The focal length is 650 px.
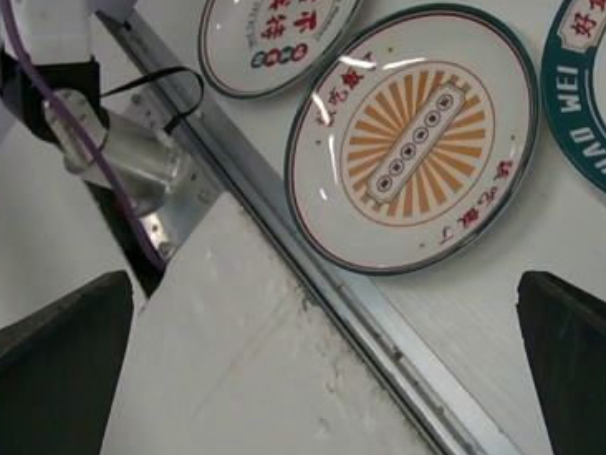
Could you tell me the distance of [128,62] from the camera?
0.71 meters

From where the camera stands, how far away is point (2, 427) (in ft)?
0.31

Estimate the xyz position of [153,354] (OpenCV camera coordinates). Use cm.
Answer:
(-12.5, 10.6, 55.7)

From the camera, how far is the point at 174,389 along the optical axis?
53.0 centimetres

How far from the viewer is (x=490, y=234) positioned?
0.39 m

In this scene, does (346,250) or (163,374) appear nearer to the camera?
(346,250)

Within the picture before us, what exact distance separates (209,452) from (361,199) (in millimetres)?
216

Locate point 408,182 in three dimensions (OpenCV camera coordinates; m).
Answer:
(0.071, -0.031, 0.438)

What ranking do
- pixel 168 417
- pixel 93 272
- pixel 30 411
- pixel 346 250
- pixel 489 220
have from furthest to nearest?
pixel 93 272
pixel 168 417
pixel 346 250
pixel 489 220
pixel 30 411

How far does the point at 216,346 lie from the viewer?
1.686 feet

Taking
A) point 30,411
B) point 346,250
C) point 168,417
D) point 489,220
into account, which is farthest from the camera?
point 168,417

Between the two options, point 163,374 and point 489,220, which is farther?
point 163,374

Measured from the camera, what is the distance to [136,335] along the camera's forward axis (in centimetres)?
57.9

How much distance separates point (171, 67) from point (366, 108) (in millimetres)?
269

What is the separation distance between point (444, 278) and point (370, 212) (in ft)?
0.24

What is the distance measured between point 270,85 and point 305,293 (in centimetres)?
18.5

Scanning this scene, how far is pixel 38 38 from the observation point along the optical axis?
47.7 cm

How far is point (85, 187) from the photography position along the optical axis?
693mm

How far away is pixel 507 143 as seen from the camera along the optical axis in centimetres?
39.4

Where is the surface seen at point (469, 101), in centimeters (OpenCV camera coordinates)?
(11.1, -8.4, 42.4)

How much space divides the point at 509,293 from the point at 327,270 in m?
0.14

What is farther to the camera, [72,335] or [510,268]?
[510,268]

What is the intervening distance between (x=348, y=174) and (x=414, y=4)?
14.1cm
